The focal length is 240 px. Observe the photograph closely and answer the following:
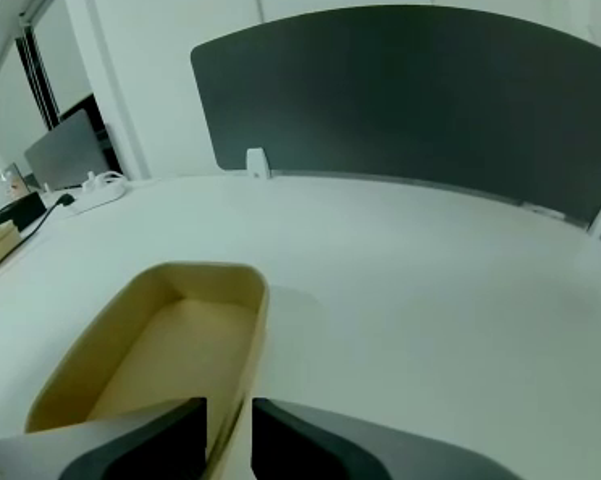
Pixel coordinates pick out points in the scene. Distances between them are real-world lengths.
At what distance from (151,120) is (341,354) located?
733 millimetres

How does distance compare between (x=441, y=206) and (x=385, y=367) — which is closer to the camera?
(x=385, y=367)

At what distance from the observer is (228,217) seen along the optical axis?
1.102 feet

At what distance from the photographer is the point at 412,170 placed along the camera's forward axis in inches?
14.88

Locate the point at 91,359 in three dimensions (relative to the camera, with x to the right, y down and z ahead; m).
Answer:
(-0.138, 0.079, 0.111)

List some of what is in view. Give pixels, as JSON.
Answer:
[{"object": "dark curved panel", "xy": [437, 81]}]

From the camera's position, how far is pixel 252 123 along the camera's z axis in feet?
1.341

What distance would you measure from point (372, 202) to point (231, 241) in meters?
0.200

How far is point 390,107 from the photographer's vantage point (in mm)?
340

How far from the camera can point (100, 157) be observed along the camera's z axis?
0.571 m

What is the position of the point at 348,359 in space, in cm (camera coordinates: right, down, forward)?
(3.6, 8.0, 15.9)

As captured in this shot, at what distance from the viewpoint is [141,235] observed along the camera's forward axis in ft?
1.039

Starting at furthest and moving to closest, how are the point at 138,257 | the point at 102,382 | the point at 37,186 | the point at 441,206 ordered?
the point at 37,186 → the point at 441,206 → the point at 138,257 → the point at 102,382

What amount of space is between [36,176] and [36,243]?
0.938 metres

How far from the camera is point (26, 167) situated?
1.133 m

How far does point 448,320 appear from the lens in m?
0.185

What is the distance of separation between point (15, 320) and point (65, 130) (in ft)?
2.404

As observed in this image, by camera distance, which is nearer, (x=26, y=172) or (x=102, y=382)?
(x=102, y=382)
